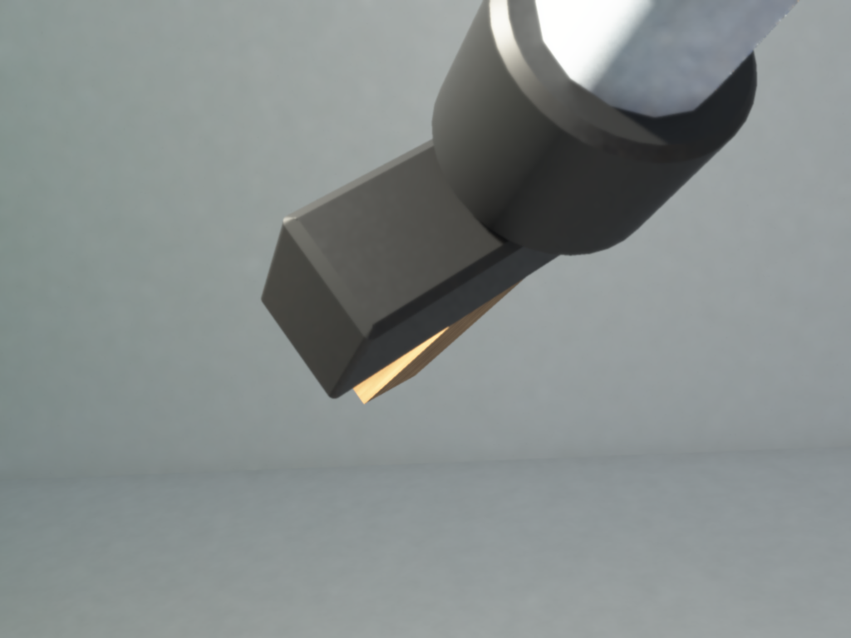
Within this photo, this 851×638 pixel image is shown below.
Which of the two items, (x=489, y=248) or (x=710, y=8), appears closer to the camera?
(x=710, y=8)

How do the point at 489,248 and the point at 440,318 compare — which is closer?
the point at 489,248

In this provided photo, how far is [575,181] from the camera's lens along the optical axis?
228 mm

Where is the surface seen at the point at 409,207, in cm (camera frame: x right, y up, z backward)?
(-0.4, 3.0, -25.8)

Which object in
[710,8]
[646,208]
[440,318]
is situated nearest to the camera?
[710,8]

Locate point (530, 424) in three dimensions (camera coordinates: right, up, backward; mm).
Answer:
(343, -345, -3116)

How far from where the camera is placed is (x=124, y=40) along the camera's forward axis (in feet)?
9.79

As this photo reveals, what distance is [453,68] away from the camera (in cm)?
25.2

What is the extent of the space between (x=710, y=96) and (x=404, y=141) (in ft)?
9.03

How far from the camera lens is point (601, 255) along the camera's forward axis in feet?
9.61

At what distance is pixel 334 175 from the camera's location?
9.825 ft

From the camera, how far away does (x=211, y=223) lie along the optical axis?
10.181ft

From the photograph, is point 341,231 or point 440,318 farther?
point 440,318

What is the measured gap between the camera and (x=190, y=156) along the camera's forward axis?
3.05 m

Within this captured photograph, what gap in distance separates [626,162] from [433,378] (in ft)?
9.57

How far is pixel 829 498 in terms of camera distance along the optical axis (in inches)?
104.65

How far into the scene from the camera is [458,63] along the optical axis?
246mm

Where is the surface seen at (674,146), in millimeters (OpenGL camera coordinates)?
(57, 39, -218)

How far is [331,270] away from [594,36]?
0.09 m

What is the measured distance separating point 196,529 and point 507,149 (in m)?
2.87

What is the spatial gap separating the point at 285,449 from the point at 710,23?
3.18m

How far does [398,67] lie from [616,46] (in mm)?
2762

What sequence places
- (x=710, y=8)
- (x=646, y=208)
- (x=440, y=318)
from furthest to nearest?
1. (x=440, y=318)
2. (x=646, y=208)
3. (x=710, y=8)
